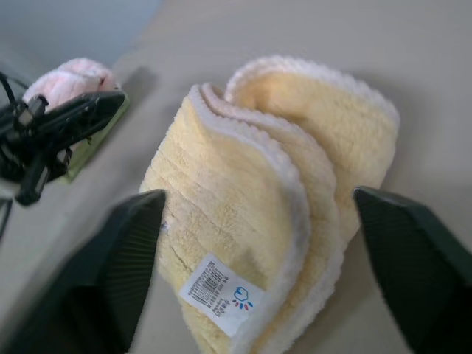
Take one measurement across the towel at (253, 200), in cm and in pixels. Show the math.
True size ≈ 14.4 cm
Endpoints: (193, 335), (314, 64)
Size in pixels = √((314 − 193)² + (335 − 64)²) = 297 px
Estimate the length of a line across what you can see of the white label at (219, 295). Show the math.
True size ≈ 2.3 cm
Endpoints: (206, 314), (236, 274)
Size in pixels = √((236 − 206)² + (314 − 274)²) = 50 px
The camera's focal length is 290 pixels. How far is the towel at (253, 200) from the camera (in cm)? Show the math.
Depth = focal length × true size / size in pixels = 290 × 14.4 / 297 = 14.1 cm
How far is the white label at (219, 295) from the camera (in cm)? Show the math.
Depth = focal length × true size / size in pixels = 290 × 2.3 / 50 = 13.3 cm
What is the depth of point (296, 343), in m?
0.12
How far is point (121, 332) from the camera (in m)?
0.07
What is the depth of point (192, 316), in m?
0.14
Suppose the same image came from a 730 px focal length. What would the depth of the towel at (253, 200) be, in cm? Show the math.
Depth = focal length × true size / size in pixels = 730 × 14.4 / 297 = 35.4 cm
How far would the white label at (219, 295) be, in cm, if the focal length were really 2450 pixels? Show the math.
Depth = focal length × true size / size in pixels = 2450 × 2.3 / 50 = 112.7 cm
